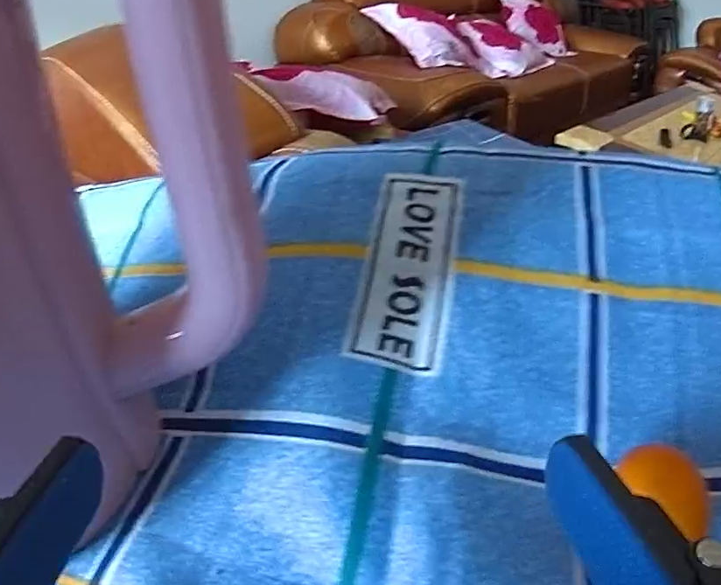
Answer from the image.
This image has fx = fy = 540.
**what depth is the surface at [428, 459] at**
170 mm

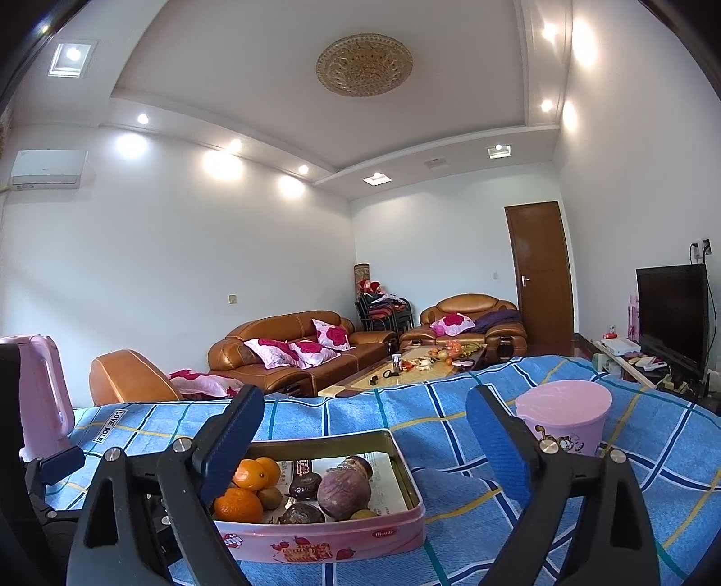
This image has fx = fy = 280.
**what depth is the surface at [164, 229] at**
1989 mm

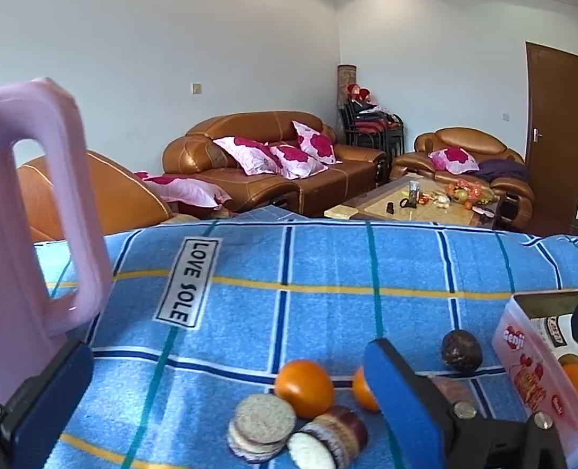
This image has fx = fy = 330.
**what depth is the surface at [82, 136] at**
151 mm

